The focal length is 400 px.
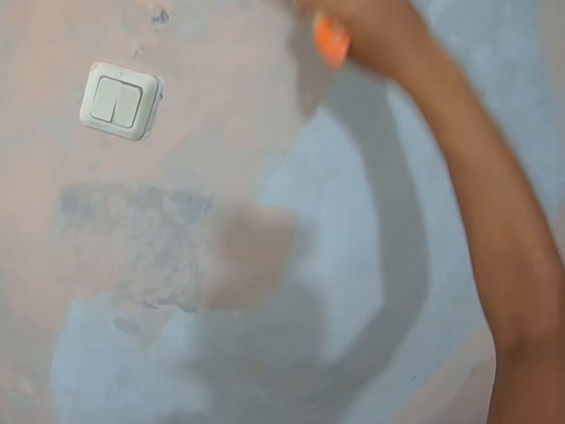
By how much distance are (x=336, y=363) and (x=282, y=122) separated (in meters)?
0.488

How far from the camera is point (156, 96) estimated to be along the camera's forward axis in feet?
1.356

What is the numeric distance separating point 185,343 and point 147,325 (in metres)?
0.075

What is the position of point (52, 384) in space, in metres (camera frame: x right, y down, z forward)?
(-0.438, 0.368, 0.651)

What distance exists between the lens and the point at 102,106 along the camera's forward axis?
1.295ft

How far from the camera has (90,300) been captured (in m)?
0.552

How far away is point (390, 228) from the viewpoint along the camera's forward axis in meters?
0.585

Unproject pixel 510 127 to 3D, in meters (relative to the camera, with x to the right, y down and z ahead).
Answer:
(0.368, -0.117, 0.543)

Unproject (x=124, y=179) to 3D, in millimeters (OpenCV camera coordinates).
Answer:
(-195, -38, 464)

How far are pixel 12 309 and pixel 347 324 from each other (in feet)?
1.884

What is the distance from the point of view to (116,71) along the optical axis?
1.252 feet

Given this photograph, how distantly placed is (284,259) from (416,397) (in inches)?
24.82

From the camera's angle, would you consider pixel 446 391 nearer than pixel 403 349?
No

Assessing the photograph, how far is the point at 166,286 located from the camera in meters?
0.560

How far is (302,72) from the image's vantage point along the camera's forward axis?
1.437 feet

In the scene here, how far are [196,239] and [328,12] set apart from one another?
0.342 metres

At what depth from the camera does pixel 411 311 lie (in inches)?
27.44

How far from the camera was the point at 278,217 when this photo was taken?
1.754 ft

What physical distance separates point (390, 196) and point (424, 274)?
18.6 cm
